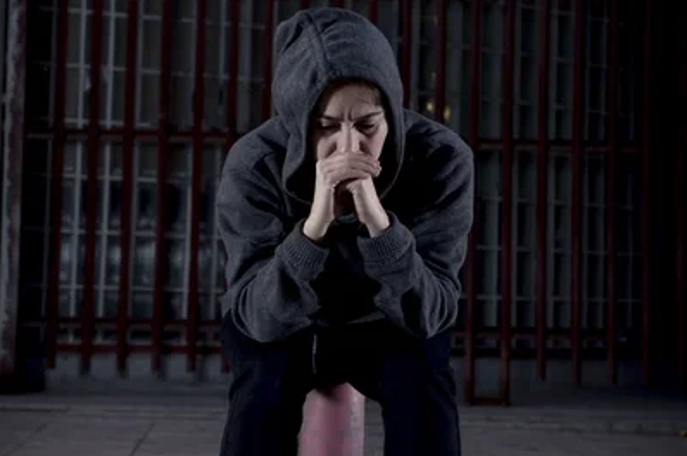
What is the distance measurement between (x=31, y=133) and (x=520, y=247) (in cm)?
364

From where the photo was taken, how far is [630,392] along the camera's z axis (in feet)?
29.3

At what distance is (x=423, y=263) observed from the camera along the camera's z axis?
2.64m

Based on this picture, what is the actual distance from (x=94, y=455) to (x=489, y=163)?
4253mm

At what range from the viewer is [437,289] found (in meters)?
2.61

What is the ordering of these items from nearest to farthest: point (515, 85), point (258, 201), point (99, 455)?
1. point (258, 201)
2. point (99, 455)
3. point (515, 85)

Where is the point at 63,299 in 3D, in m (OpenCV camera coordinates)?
(-1.91, 0.49, 8.38)

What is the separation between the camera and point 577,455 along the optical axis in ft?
20.6

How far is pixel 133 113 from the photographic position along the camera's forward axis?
777 centimetres

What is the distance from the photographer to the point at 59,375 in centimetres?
824

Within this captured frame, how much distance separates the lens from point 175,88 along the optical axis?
851 cm

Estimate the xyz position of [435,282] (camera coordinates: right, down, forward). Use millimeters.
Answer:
(193, 114, 2609)

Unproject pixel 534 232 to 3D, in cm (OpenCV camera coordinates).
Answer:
(141, 3, 922)

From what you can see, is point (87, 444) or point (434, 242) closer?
point (434, 242)

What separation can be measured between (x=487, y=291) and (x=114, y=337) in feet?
8.92

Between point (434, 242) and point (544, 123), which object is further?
point (544, 123)

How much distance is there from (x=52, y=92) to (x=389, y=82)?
241 inches

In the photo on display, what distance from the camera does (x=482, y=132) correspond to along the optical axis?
906 cm

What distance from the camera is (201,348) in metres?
8.10

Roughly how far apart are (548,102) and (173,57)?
8.51 ft

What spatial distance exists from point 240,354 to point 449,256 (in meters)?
0.51

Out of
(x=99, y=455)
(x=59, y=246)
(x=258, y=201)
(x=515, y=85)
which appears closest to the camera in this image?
(x=258, y=201)

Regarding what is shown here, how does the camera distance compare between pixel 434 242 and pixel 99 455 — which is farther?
pixel 99 455
